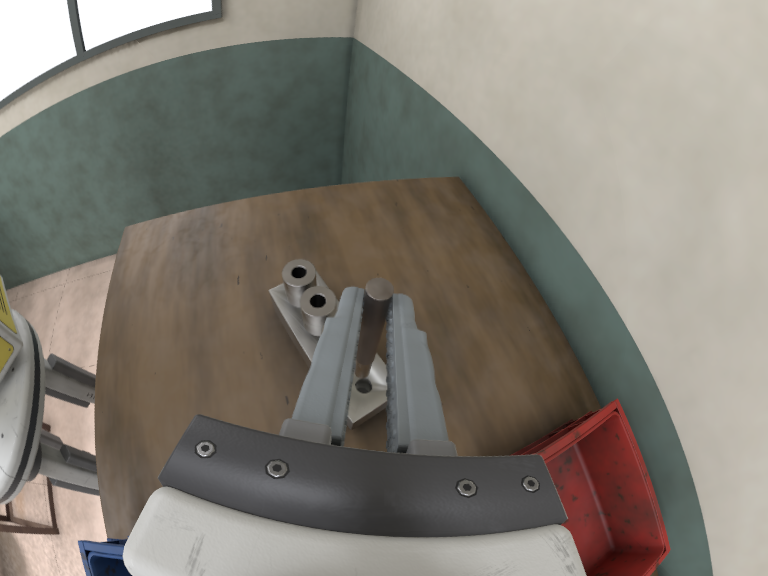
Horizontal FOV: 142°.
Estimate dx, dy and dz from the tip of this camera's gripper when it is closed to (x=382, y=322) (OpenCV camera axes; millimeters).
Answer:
(3, 10, 0)

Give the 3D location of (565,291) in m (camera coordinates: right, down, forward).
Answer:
(0.260, 0.005, 0.393)

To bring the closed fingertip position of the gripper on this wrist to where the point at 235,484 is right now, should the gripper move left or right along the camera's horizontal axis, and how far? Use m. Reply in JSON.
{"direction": "left", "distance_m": 0.022}

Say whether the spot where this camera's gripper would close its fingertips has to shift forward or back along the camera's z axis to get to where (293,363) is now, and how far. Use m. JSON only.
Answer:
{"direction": "forward", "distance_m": 0.162}

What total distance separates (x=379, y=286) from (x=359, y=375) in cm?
10.4

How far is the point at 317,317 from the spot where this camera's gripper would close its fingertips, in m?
0.12

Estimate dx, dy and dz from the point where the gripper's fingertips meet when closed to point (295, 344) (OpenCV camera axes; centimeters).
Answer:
(-9.5, 5.4, 16.6)

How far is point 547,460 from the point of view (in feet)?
0.70

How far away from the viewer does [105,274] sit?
1.30 metres

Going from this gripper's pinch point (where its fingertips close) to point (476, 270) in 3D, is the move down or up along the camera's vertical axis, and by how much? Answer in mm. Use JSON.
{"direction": "up", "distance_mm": 35}

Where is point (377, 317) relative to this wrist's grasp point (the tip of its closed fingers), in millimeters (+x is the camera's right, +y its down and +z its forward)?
(1, 6, -7)

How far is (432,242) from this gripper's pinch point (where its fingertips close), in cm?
31.9

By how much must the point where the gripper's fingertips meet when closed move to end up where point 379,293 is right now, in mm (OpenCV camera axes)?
(2, -6, -17)

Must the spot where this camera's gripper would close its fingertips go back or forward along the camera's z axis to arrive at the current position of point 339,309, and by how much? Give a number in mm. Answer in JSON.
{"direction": "back", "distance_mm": 29}

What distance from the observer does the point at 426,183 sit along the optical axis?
1.829 ft

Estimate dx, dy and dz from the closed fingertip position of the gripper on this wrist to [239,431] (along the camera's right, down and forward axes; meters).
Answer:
(-0.026, 0.021, -0.113)

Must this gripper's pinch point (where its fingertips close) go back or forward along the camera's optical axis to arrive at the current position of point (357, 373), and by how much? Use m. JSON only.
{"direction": "forward", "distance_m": 0.062}

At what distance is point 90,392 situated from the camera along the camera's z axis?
45.7 cm

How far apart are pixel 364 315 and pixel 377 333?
0.02m
